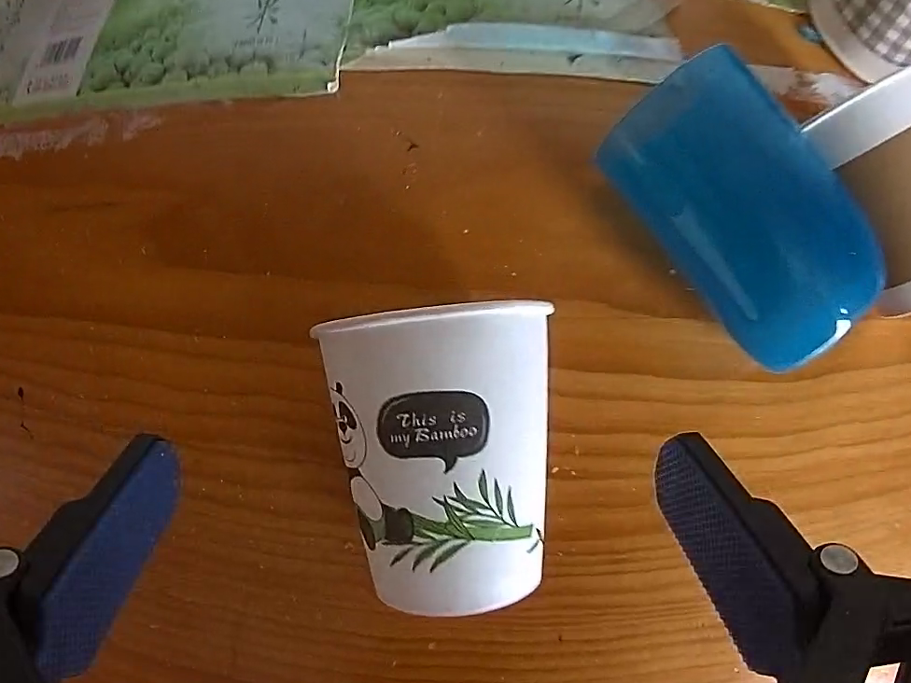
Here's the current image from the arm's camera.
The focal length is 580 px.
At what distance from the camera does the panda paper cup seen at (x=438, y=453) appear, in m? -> About 0.138 metres from the camera.
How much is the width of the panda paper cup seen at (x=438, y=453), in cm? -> 5.5 centimetres wide.
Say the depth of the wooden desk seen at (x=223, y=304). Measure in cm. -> Maybe 22.2 centimetres.
